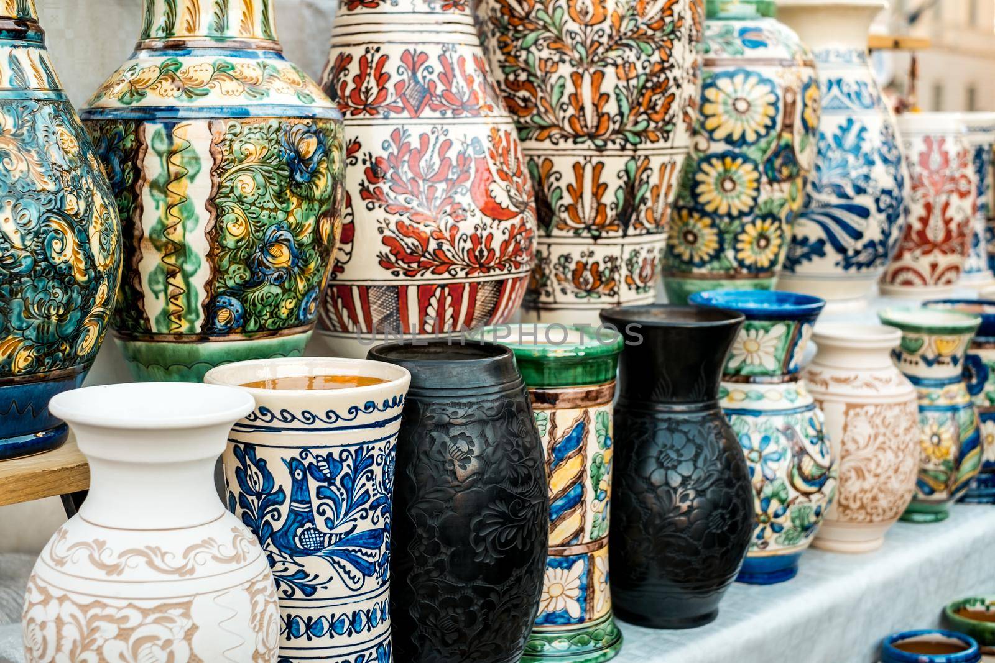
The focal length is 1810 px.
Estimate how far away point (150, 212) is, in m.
1.493
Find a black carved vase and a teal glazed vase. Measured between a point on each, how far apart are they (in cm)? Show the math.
Black carved vase: at (676, 467), depth ≈ 170.2 cm
Teal glazed vase: at (776, 425), depth ≈ 184.8 cm
Offset across the image ≈ 12.2 cm
Depth offset = 184.8 − 170.2 = 14.6 cm
Distance = √(offset across the image² + depth offset²) = √(12.2² + 14.6²) = 19.0 cm
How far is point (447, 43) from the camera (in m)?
1.689
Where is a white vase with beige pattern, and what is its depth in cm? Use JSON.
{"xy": [864, 432], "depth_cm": 195.8}
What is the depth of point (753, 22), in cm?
208.3
